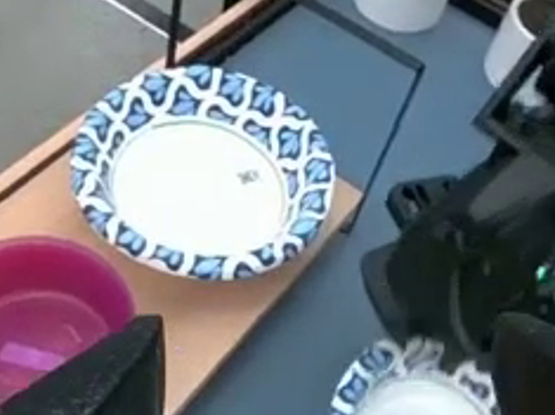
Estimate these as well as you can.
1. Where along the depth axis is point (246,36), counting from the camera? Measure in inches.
Approximately 30.0 inches.
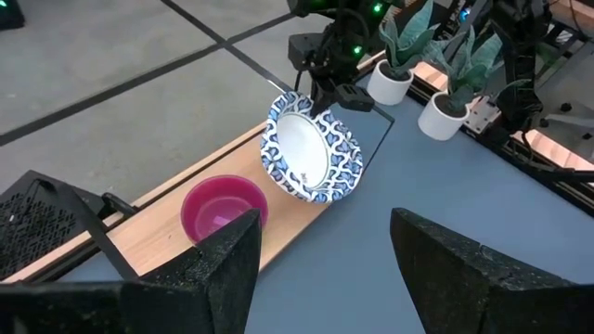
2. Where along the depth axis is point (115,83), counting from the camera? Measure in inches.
Approximately 66.9 inches.
